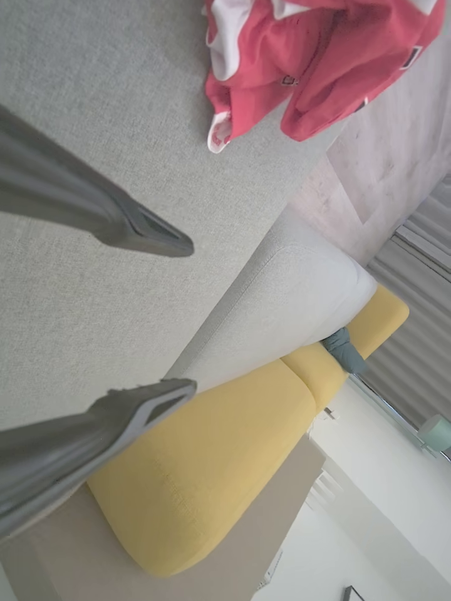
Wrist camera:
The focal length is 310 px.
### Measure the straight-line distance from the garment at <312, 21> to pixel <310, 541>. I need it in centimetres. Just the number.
207.4

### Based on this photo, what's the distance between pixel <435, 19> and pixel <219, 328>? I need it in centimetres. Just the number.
57.1

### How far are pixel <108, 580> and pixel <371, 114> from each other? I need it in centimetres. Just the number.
175.7

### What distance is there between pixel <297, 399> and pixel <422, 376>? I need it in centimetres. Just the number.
257.8

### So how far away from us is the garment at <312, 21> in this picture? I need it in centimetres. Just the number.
20.0

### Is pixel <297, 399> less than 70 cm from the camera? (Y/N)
N

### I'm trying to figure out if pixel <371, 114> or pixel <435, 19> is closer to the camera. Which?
pixel <435, 19>

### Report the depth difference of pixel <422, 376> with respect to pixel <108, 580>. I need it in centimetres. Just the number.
259.9

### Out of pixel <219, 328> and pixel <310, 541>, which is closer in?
pixel <219, 328>

